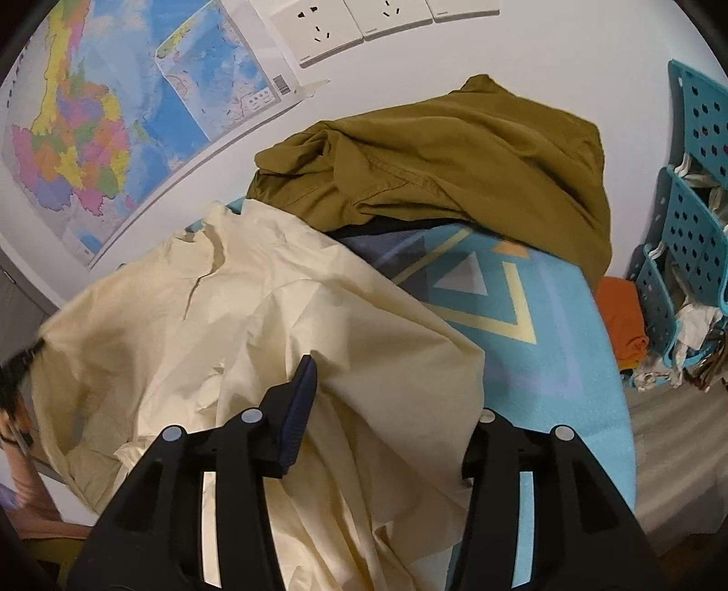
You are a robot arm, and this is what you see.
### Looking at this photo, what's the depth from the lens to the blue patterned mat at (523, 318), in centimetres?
Roughly 16.6 cm

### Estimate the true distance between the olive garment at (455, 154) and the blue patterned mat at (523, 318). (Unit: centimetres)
Roughly 13.1 cm

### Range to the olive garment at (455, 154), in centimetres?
Roughly 18.9 cm

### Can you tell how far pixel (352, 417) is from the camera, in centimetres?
Roughly 10.3 cm

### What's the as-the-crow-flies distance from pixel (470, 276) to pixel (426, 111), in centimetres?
Roughly 15.2 cm

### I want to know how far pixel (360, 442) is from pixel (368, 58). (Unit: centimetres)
Roughly 32.9 cm

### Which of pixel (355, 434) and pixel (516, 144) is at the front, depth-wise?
Pixel (355, 434)

